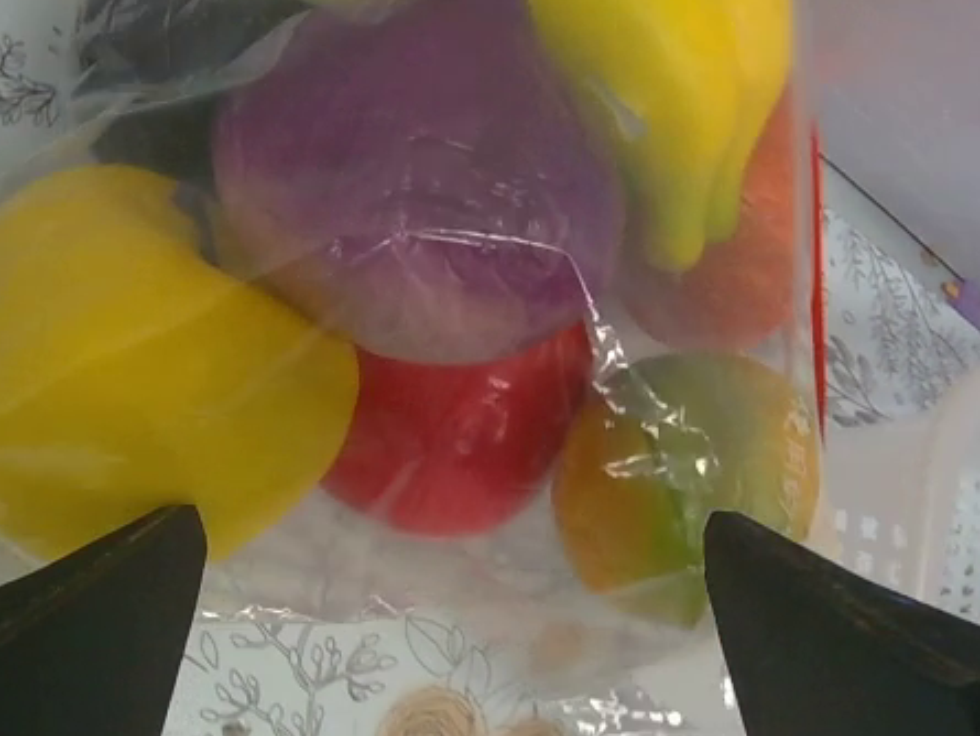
Input: my fingertips and the yellow banana at (630,16), less than 26 centimetres apart? Return a boolean.
Output: true
